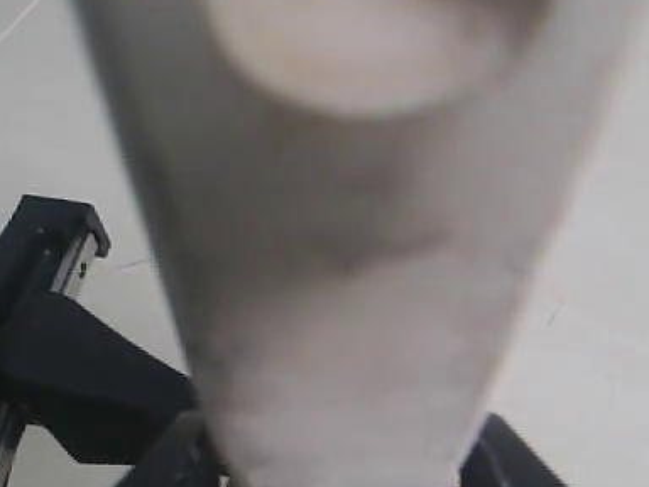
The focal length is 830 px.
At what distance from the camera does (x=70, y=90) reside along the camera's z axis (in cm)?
64.7

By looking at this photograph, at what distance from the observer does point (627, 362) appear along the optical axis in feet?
1.087

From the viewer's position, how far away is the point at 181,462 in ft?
0.323

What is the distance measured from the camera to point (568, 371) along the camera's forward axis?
341 mm

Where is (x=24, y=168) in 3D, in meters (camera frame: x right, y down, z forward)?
(-0.219, -0.055, 0.613)

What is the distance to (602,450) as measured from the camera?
31.7 cm

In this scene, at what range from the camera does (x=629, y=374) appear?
328 mm

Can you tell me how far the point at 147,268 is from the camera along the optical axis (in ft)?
1.613

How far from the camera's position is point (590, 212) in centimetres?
37.8

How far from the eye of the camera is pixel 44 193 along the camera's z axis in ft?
1.916

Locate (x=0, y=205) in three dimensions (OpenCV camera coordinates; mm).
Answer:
(-230, -27, 600)

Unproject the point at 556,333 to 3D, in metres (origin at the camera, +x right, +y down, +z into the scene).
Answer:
(0.098, 0.038, 0.352)
